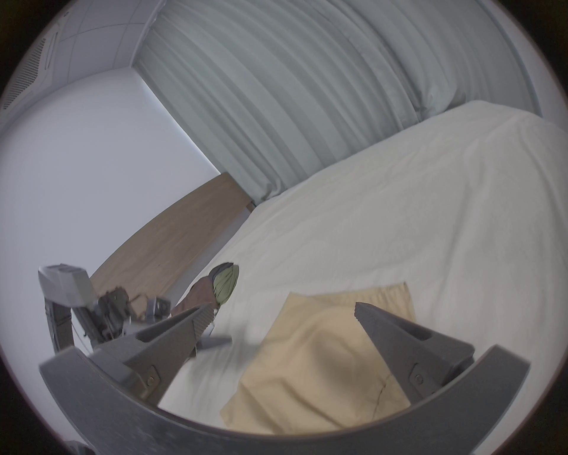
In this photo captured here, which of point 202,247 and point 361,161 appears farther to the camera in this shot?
point 202,247

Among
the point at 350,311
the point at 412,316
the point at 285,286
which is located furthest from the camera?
the point at 285,286

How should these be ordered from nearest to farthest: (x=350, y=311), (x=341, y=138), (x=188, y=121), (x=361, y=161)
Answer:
(x=350, y=311)
(x=361, y=161)
(x=341, y=138)
(x=188, y=121)

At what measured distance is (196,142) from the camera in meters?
1.217

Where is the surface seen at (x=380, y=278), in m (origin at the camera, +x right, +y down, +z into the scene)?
(0.152, 0.077, 0.208)

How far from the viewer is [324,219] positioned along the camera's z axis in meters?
0.475

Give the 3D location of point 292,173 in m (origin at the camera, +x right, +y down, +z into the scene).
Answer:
(0.073, -0.452, 1.224)

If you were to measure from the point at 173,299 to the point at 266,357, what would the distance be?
0.919 metres

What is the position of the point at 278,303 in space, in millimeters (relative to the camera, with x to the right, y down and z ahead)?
(-11, 163, 317)

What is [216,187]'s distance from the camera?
1.260 meters

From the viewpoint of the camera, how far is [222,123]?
3.583ft

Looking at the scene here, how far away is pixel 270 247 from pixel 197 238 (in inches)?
28.27

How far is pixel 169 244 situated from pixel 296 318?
99.0 cm

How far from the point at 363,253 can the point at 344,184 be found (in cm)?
41.1

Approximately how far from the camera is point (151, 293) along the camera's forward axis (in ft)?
2.223

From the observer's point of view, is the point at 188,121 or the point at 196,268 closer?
the point at 196,268

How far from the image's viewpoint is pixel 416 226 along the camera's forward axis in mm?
229

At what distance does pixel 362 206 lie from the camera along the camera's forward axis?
15.66 inches

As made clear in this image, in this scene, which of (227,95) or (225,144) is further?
(225,144)

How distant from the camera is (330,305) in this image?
216 mm

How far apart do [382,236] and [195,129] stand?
161.0 cm

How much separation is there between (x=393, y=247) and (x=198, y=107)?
5.375 feet

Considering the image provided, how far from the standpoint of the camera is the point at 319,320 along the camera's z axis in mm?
203
